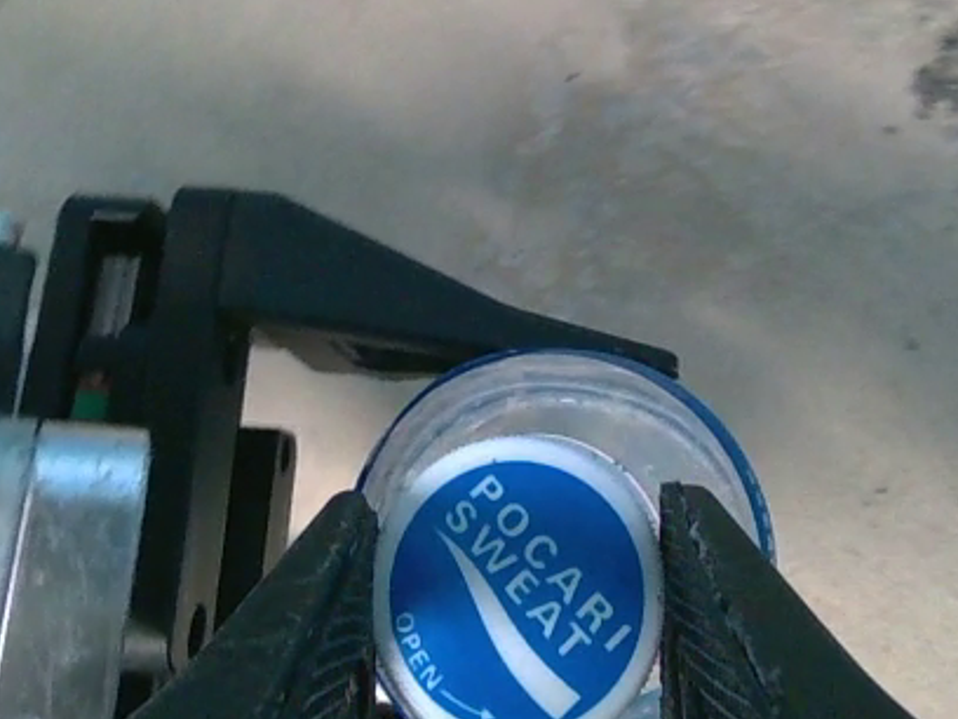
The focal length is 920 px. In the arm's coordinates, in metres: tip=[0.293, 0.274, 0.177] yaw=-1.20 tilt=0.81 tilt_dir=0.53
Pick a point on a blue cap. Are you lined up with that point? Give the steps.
Blue cap: pixel (513, 619)
Where the gripper would land, going straight down: (521, 538)
Gap right in the picture ≈ 0.002 m
Gap up in the picture ≈ -0.006 m
Picture right, in the arm's axes = (cos(yaw), sin(yaw)) = (cos(-1.20), sin(-1.20)) = (0.362, -0.932)
Picture up, in the arm's axes = (-sin(yaw), cos(yaw)) = (0.932, 0.362)
Move = gap right * picture right + gap up * picture up = 0.002 * (0.362, -0.932) + (-0.006) * (0.932, 0.362) = (-0.005, -0.004) m
Target = tip + move = (0.293, 0.274) + (-0.005, -0.004) = (0.288, 0.270) m
Distance to move = sqrt((-0.005)^2 + (-0.004)^2) = 0.006 m
Lined up (within 0.02 m)? 0.006 < 0.02, so yes
